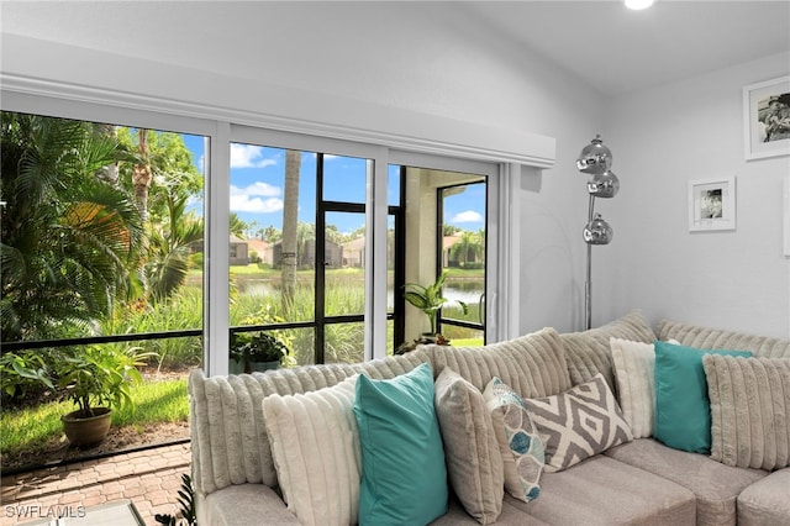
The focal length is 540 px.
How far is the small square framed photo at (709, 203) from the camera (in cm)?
315.8
